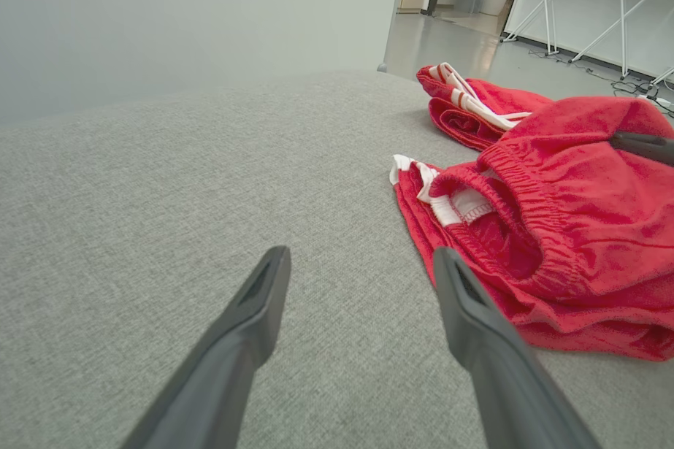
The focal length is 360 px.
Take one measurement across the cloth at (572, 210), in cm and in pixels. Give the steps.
True span ≈ 14.1 cm
Endpoints: (538, 110), (621, 354)
Span in pixels = √((621 − 538)² + (354 − 110)²) = 258 px
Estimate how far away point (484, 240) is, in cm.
19.5
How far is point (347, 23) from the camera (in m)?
0.904
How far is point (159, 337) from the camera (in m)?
0.129
